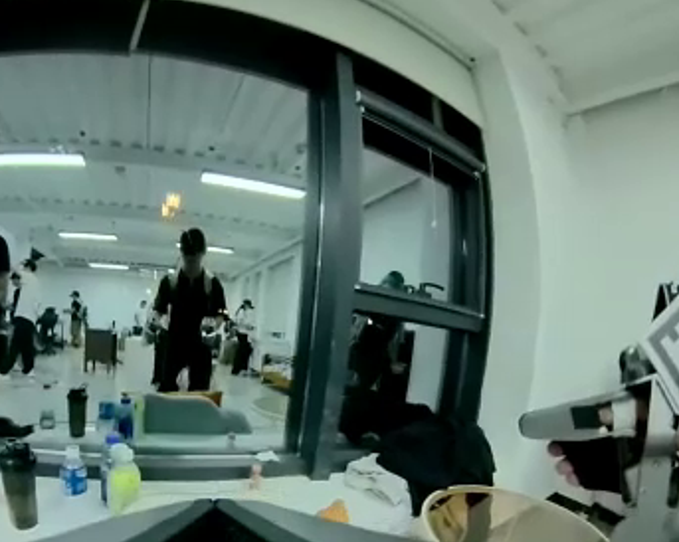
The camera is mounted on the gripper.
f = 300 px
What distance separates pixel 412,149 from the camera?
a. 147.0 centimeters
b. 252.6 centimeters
a
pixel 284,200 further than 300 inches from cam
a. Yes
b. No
b
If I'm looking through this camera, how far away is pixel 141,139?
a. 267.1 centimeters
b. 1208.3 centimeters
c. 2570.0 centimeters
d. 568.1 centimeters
a
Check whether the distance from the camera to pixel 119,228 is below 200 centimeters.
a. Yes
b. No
b
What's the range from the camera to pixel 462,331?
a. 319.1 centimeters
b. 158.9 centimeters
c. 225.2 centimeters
b
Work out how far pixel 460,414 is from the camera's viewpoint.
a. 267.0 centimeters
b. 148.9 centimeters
b
